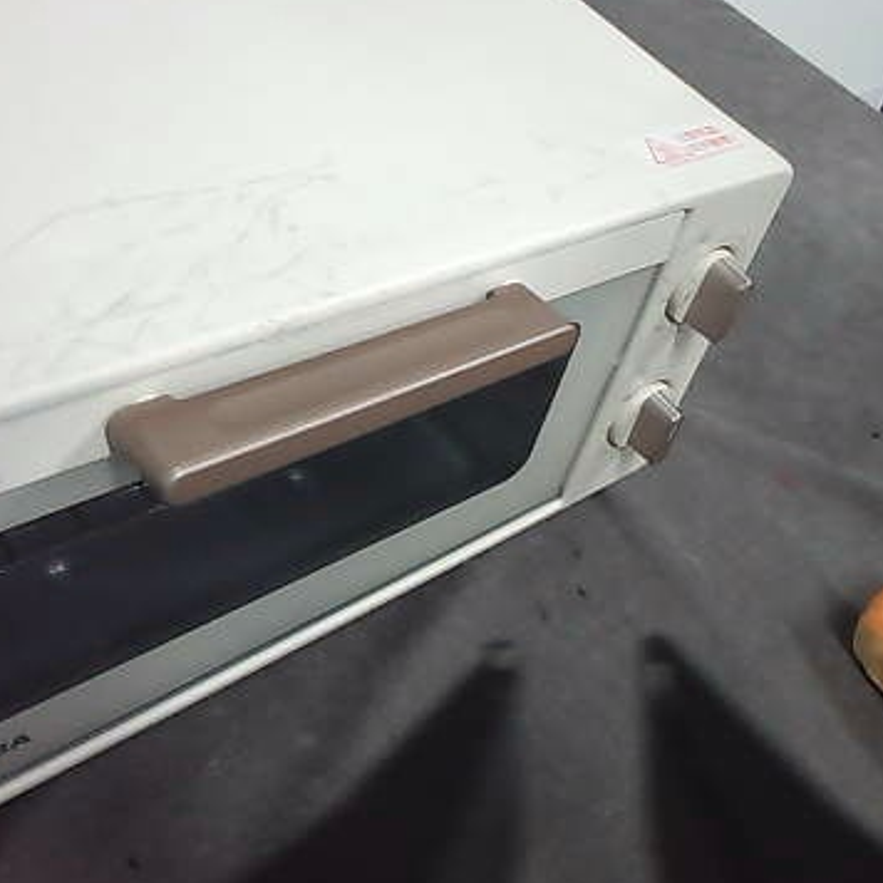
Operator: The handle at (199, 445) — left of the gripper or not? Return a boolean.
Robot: true
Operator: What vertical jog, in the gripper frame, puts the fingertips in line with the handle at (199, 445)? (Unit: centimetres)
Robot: Move the gripper 3.1 cm down.
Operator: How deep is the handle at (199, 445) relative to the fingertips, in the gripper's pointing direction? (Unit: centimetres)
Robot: Estimated 14.0 cm.
